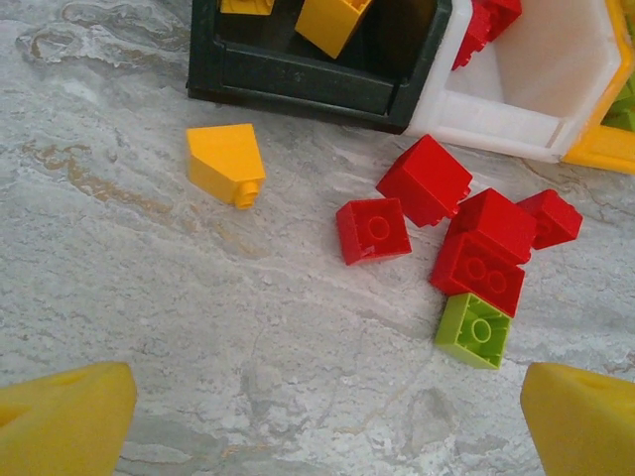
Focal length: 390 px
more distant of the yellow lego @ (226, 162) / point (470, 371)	point (470, 371)
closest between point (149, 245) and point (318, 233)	point (149, 245)
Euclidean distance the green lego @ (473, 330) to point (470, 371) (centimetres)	3.4
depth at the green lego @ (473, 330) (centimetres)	21.3
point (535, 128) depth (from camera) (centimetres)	24.7
